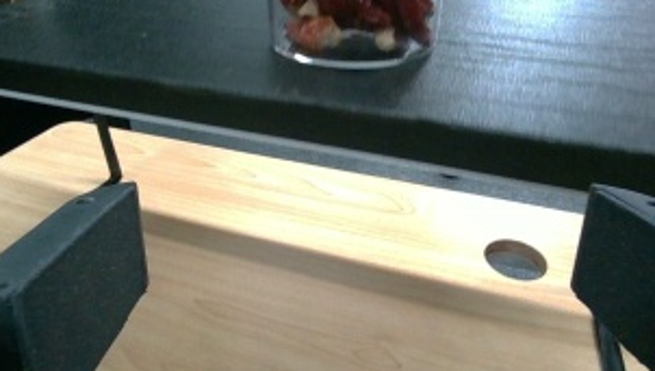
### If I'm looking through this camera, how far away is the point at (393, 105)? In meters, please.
approx. 0.13 m

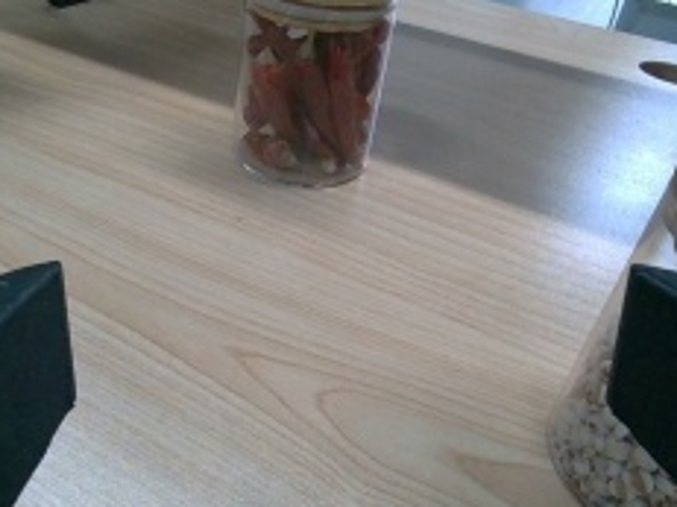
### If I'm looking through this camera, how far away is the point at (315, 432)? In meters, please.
approx. 0.14 m

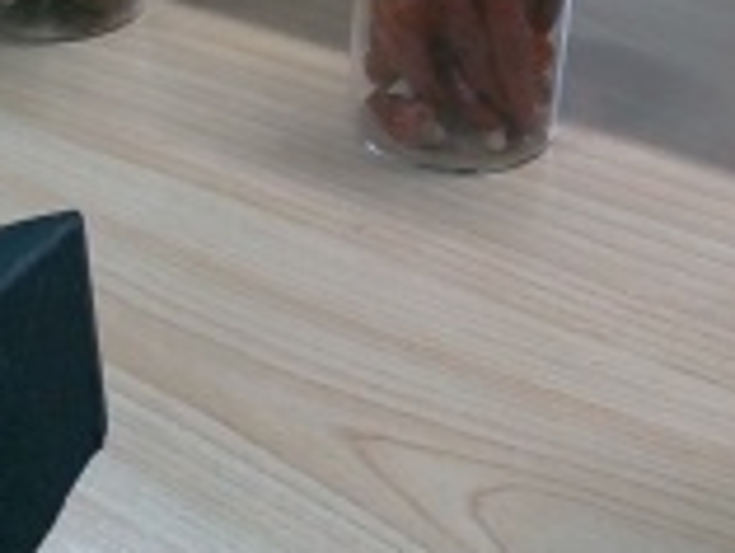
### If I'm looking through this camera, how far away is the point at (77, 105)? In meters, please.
approx. 0.26 m

